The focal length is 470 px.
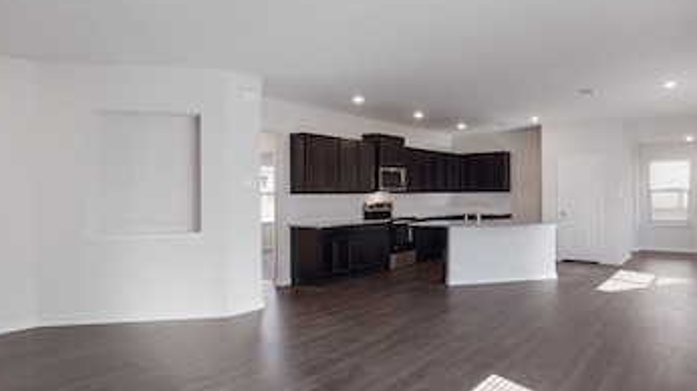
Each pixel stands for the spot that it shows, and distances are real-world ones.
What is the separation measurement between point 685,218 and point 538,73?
6.71 meters

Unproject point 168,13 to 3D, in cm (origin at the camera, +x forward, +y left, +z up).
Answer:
(414, 127, 138)

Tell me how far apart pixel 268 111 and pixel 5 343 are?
3.85 metres

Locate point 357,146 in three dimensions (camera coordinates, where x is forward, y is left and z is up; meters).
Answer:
(8.07, -0.29, 0.80)

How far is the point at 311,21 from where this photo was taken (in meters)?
4.04

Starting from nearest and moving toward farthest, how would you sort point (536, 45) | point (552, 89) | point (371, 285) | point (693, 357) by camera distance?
point (693, 357)
point (536, 45)
point (552, 89)
point (371, 285)

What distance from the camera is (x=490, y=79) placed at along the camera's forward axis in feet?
17.7

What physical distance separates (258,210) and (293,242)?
1549 millimetres

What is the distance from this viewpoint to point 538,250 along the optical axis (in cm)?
674

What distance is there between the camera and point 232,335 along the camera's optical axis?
481 cm

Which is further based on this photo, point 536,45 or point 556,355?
point 536,45

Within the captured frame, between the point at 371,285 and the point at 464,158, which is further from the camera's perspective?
the point at 464,158

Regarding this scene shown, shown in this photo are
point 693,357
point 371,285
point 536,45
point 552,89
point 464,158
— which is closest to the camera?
point 693,357

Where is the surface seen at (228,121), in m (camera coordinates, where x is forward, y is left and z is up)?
(5.78, 1.20, 0.80)

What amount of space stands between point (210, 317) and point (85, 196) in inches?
72.1

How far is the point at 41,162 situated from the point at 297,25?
335cm

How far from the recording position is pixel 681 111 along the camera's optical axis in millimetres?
6743

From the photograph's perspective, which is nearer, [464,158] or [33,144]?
[33,144]

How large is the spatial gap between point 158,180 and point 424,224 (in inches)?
155

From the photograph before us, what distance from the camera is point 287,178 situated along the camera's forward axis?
24.5 feet

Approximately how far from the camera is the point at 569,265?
790cm

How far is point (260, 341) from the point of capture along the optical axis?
179 inches

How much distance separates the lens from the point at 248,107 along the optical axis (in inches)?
235
